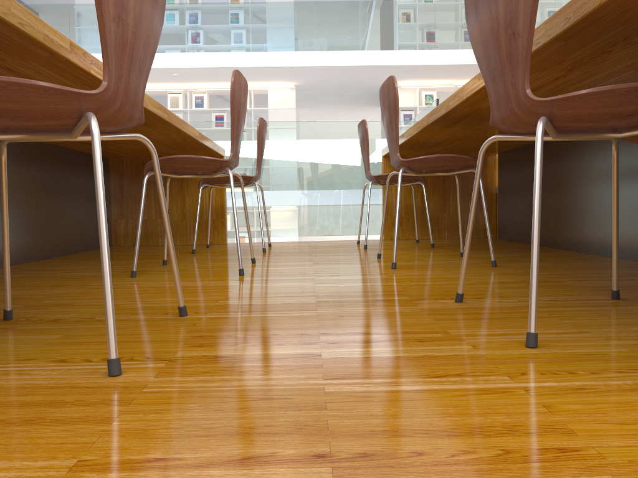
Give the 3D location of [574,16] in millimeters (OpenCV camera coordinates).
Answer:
(477, -417, 1033)

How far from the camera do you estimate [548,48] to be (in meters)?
1.20

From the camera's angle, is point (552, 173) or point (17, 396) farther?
point (552, 173)

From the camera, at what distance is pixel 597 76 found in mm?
1472

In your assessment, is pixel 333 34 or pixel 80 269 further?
pixel 333 34

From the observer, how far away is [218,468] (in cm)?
47

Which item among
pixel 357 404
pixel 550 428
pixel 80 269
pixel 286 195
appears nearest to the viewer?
pixel 550 428

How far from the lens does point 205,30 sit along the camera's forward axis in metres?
8.25

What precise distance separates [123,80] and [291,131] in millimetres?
2812

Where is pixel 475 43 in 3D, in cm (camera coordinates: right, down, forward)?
(32, -41, 115)

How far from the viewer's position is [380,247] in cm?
236

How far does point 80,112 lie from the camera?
0.82 m

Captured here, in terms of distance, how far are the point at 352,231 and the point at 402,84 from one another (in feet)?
21.0

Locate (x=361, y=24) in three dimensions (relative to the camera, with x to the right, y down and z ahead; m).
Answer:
(0.63, -3.22, 8.30)

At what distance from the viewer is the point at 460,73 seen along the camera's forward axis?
8.83 metres

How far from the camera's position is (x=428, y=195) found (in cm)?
370

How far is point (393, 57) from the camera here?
8.22 metres

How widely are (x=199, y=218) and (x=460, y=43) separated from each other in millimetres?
6292

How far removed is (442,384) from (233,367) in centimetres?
28

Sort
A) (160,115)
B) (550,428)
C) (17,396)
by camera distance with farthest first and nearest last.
(160,115) > (17,396) > (550,428)

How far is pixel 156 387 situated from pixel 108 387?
0.06 m

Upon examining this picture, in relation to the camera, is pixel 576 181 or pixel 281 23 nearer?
pixel 576 181

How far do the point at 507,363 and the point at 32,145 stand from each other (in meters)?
2.42
